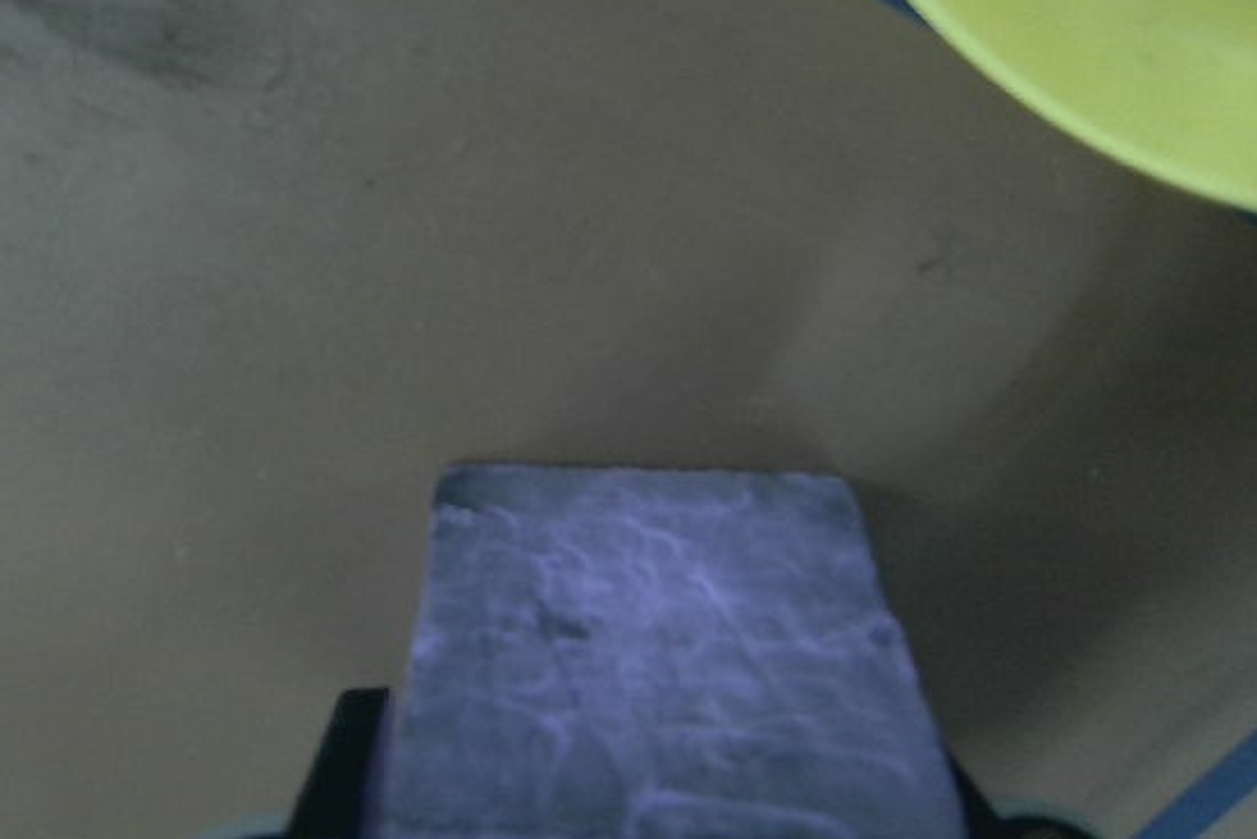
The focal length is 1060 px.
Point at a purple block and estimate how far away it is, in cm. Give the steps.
Position in the image: (657, 670)
Opposite edges: (407, 676), (917, 676)
Span in the image = 917 - 407 = 510 px
Actual span ≈ 5.7 cm
Depth = focal length · actual span / span in the image = 1060 · 5.7 / 510 = 11.8 cm
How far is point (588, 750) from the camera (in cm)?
10.8
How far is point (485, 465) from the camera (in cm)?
15.4
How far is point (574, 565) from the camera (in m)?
0.133
